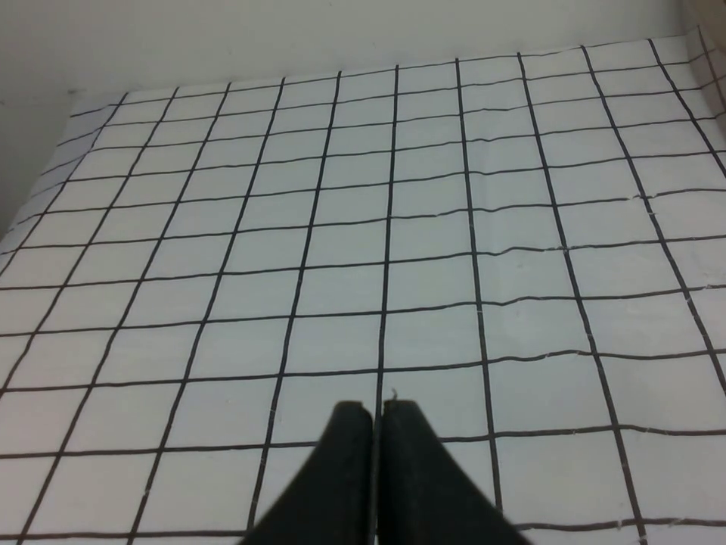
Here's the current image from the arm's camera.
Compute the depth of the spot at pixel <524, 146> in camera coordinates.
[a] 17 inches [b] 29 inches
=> [a]
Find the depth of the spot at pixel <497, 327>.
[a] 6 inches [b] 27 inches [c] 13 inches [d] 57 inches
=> [c]
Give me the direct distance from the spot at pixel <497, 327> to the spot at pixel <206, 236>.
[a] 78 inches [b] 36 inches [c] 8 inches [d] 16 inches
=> [c]
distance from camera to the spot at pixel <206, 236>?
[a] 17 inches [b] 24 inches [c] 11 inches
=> [a]
